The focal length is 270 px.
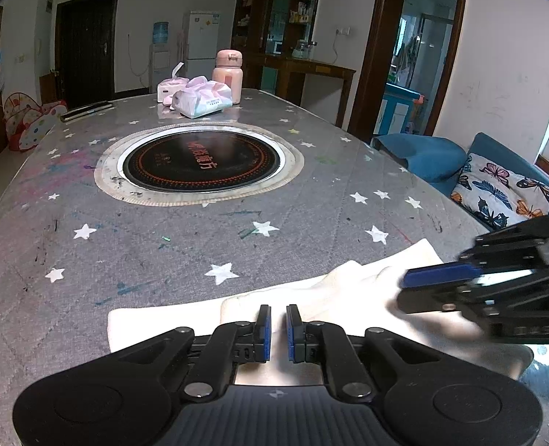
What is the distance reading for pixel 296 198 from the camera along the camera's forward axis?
311 millimetres

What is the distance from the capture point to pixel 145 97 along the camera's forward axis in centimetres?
72.2

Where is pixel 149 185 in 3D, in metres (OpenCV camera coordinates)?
(-0.151, -0.048, 0.305)

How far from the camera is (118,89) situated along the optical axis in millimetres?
3517

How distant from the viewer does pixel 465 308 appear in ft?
0.41

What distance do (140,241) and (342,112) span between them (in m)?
2.60

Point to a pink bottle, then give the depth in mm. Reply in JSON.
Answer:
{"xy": [228, 76], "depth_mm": 611}

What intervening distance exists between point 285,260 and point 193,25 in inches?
174.93

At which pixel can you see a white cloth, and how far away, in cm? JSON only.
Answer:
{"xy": [324, 292], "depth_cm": 18.4}

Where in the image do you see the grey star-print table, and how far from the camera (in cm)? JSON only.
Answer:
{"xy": [167, 251], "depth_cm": 21.6}

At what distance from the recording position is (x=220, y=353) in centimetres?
7.9

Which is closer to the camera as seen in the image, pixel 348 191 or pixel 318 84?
pixel 348 191

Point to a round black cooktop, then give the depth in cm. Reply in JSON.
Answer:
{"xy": [199, 160], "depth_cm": 37.6}

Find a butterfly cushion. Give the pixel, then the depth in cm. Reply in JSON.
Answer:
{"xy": [503, 193], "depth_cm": 105.0}

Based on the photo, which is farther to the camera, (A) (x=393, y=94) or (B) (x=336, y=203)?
(A) (x=393, y=94)

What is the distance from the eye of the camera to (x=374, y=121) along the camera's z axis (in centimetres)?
243.5

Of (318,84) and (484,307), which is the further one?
(318,84)

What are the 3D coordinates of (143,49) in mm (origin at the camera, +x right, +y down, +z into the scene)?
(-2100, -2853, 3340)

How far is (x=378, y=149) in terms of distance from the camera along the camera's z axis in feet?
3.97

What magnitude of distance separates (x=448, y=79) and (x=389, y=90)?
1.20 m

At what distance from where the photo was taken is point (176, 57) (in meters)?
3.60

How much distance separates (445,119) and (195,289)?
6.666 ft
